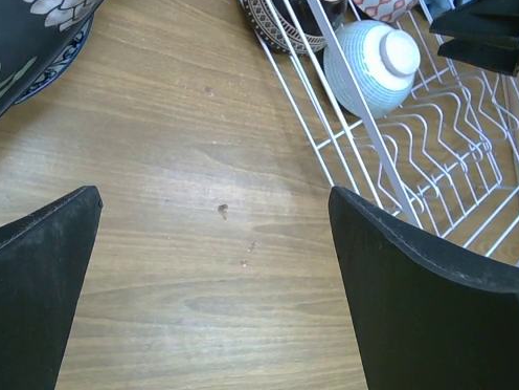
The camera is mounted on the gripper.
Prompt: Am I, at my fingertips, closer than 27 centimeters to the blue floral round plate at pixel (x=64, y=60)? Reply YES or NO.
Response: YES

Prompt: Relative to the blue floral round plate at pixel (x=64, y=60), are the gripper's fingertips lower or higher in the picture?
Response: lower

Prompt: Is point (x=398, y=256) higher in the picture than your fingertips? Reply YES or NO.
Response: NO

